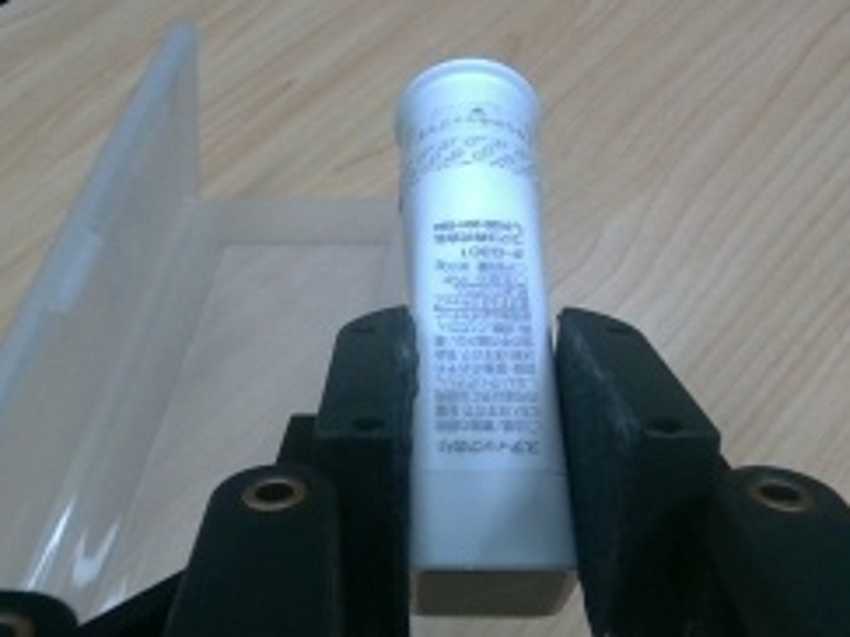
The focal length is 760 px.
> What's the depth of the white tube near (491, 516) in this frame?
9.0 centimeters
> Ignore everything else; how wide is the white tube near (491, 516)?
1.8 centimeters
